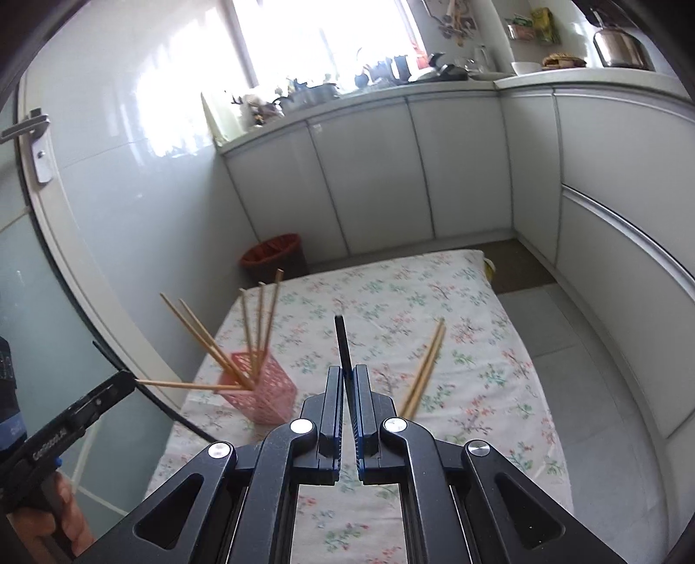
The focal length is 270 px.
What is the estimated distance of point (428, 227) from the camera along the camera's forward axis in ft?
3.66

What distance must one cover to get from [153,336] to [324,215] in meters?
0.82

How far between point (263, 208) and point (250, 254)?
0.730 feet

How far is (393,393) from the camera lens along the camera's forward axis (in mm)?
359

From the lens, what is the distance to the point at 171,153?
64.3 cm

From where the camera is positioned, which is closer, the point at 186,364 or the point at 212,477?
the point at 212,477

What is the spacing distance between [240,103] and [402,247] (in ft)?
3.95

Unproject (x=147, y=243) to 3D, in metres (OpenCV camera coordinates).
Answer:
(-0.550, -0.168, 0.564)

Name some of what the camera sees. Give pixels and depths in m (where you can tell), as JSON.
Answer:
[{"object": "pink basket", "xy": [265, 392], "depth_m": 0.318}, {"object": "floral tablecloth", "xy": [486, 390], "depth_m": 0.311}, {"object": "black chopstick", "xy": [342, 344]}]

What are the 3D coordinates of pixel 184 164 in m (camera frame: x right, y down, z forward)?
(-0.578, -0.495, 0.715)

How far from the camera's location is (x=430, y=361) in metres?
0.38

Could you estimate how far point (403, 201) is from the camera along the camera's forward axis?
1049mm

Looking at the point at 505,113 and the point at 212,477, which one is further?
the point at 505,113

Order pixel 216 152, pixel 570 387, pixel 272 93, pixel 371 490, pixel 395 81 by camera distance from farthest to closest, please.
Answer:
1. pixel 272 93
2. pixel 395 81
3. pixel 216 152
4. pixel 570 387
5. pixel 371 490

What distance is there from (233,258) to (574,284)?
49.47 inches

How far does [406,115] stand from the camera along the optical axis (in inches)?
32.35

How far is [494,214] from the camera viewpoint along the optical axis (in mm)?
1043

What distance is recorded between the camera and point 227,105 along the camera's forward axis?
0.94m
